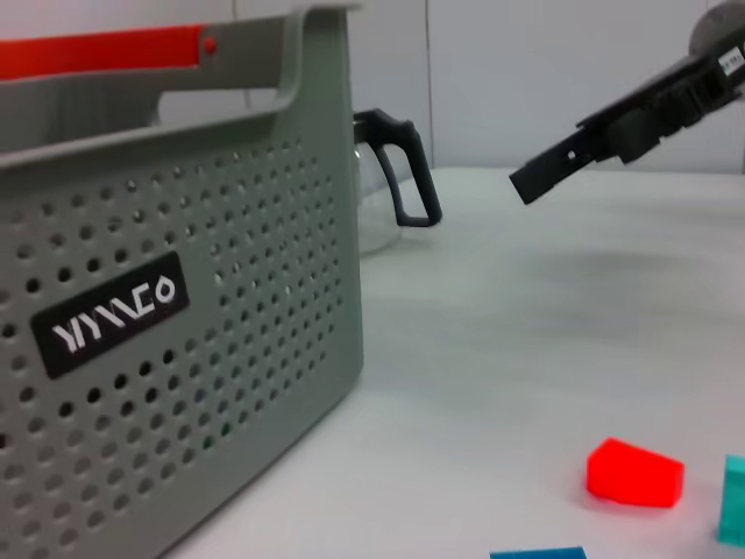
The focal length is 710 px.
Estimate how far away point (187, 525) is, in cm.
27.5
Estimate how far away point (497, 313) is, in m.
0.476
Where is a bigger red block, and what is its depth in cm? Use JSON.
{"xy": [626, 474], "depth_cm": 28.3}
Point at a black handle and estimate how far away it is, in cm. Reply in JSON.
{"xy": [378, 131], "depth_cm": 59.3}
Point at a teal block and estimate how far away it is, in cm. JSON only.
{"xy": [733, 494], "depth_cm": 25.4}
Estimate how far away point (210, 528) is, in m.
0.290
